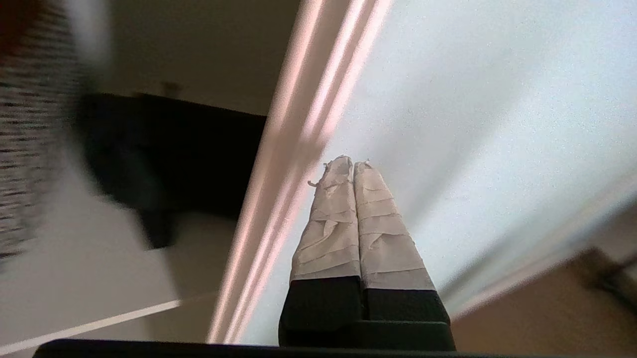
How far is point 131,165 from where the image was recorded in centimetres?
40.7

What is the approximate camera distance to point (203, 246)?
0.47 meters

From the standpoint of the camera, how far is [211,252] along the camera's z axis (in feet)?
1.55

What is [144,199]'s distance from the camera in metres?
0.42

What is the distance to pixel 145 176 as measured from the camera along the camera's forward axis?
0.41 m

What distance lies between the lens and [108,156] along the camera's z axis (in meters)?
0.41

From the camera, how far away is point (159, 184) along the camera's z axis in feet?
1.35

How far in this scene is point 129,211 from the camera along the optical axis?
1.548ft

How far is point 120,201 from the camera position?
0.43 metres
